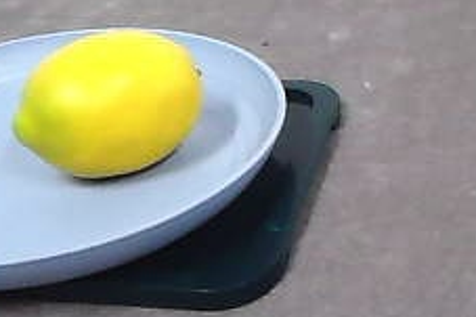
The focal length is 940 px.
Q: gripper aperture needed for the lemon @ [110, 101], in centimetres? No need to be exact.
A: 7
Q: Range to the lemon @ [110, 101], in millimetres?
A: 360
